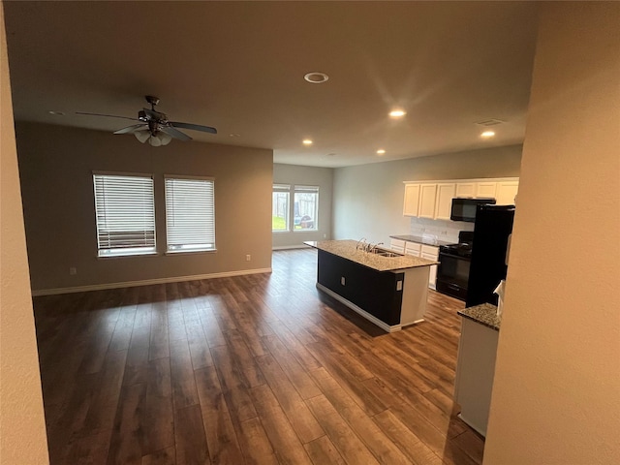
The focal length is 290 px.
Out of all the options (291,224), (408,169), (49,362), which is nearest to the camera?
(49,362)

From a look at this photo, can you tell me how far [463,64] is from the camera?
2.00 metres

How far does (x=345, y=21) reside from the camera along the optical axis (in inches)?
61.5

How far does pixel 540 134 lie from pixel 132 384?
339 centimetres

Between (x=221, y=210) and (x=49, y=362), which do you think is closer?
(x=49, y=362)

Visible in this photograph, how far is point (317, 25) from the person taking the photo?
5.27 feet

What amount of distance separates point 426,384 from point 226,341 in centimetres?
214

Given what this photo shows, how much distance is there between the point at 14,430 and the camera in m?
0.63

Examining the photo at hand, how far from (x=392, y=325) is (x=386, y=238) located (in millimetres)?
3862

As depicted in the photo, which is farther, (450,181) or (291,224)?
(291,224)

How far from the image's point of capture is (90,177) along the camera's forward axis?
4.59 meters

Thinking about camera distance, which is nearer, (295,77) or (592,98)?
(592,98)

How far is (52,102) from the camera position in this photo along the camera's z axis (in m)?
3.05

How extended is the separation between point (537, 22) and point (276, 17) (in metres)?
1.37

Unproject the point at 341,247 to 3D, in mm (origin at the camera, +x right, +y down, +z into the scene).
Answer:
(508, 242, 4680)

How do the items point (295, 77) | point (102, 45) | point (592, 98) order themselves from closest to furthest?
1. point (592, 98)
2. point (102, 45)
3. point (295, 77)

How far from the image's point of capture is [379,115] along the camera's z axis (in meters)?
3.25

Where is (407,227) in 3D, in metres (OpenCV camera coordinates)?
(2.22, -0.12, 6.62)

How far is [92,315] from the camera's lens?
390 centimetres

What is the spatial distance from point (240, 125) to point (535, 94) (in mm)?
3314

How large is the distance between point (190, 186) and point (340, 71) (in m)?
4.04

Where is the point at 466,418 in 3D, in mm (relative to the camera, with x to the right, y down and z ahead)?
(1197, 1427, 2219)

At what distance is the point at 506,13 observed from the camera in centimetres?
146
